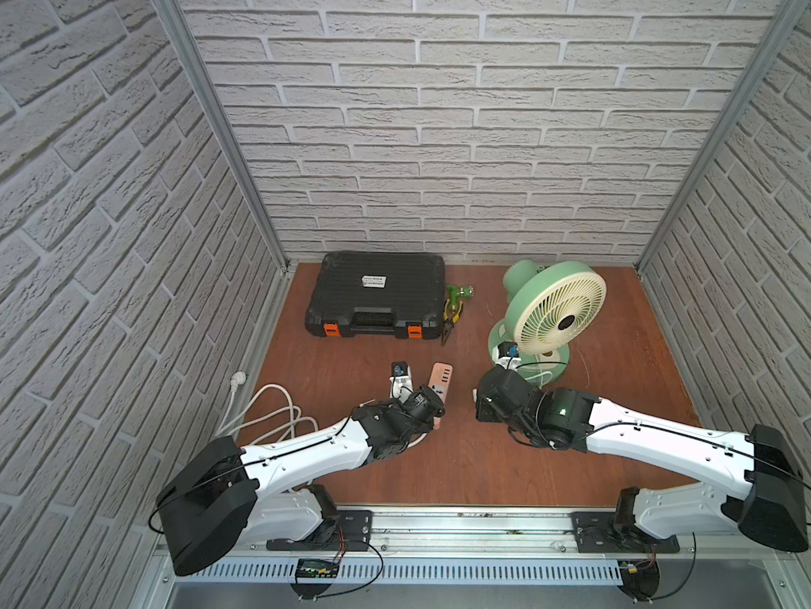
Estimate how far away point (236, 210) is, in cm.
100.4
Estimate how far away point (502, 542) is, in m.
0.748
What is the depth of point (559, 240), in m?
1.203
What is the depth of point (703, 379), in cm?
98.0
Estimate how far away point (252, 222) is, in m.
1.078
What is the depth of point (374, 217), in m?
1.131
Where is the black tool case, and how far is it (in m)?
(351, 294), 1.053 m
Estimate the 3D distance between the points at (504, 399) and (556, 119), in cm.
69.7
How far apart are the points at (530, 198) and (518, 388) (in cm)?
67.8
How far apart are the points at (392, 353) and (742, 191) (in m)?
0.914
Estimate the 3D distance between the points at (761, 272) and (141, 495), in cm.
130.1
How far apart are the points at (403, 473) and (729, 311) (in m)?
0.840
